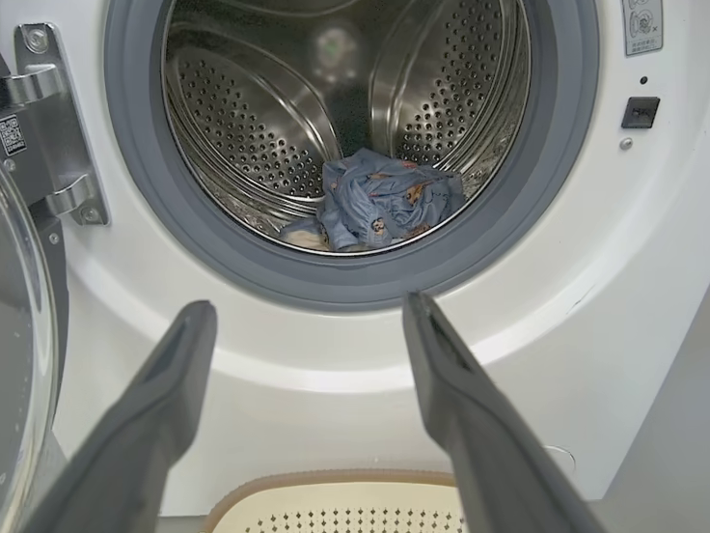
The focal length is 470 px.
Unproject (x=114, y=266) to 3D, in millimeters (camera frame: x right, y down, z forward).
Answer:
(-200, 1, 379)

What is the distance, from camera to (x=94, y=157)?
326mm

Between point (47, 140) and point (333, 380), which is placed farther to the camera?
point (333, 380)

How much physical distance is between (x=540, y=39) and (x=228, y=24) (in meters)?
0.437

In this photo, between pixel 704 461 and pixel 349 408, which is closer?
pixel 349 408

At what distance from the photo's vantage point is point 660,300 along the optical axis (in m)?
0.418

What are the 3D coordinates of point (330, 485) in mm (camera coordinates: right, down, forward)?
(-26, 211, 476)

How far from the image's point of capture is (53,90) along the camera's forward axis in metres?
0.288

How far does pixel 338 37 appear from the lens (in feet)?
2.026

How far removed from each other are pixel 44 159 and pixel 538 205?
359mm

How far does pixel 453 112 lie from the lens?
700 mm

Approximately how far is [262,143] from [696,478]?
2.366 ft

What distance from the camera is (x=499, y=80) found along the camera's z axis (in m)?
0.672

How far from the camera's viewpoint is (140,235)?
367 mm

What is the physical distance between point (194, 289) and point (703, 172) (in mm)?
403

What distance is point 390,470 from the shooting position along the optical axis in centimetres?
52.0

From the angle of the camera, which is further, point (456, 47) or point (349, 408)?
point (456, 47)

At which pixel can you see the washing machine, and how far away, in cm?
(669, 275), 40.4 cm
